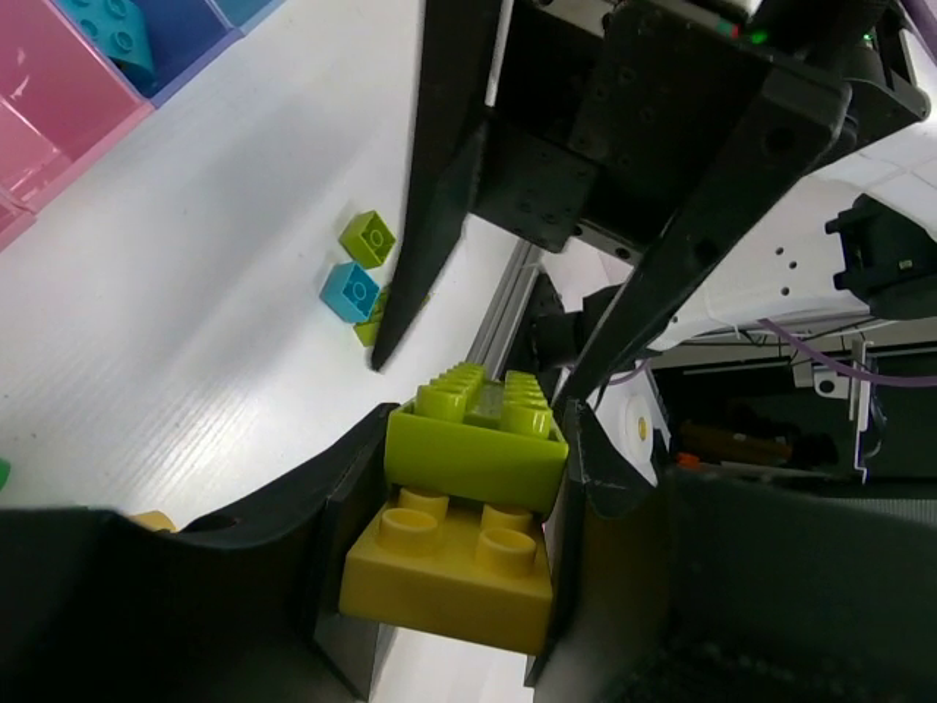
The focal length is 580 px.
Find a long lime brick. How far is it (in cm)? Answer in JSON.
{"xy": [476, 437], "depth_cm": 11.0}
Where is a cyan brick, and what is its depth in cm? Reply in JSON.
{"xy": [125, 30], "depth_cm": 27.1}
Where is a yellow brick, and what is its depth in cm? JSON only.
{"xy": [447, 574], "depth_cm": 8.6}
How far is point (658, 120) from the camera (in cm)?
15.8
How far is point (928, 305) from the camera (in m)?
0.40
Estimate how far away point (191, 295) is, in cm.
33.0
